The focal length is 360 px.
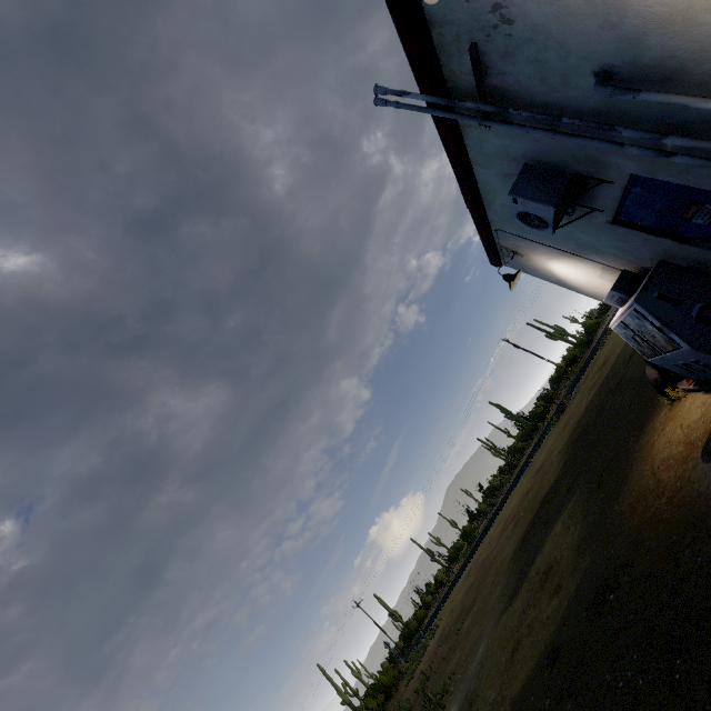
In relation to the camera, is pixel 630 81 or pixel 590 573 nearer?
pixel 630 81

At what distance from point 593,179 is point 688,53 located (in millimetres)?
1639

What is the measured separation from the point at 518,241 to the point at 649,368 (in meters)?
3.65

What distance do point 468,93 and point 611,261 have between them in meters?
3.60

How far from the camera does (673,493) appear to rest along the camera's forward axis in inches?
195

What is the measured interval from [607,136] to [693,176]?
81cm

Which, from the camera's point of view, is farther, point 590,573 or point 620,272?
point 590,573

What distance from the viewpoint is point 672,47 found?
2.20 metres

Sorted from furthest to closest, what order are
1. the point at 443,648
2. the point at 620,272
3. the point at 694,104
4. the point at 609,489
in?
the point at 443,648, the point at 609,489, the point at 620,272, the point at 694,104

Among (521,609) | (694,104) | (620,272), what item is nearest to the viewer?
(694,104)

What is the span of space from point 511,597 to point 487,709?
12.6 ft

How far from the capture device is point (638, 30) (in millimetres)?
2211

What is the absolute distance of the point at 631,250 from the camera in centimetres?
482

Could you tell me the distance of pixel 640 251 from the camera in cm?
473

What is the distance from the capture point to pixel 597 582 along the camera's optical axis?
5.85 m

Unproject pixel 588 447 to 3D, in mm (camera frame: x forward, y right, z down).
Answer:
(12555, 8219, 3237)

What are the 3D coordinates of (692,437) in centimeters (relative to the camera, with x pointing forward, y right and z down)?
(525, 498, 121)

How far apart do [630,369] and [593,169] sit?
12326mm

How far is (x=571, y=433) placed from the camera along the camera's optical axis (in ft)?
58.0

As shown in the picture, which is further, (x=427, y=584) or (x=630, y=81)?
(x=427, y=584)

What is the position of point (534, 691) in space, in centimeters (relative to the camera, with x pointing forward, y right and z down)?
(604, 305, 571)

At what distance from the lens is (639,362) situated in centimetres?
1234

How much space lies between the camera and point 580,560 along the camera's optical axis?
732cm
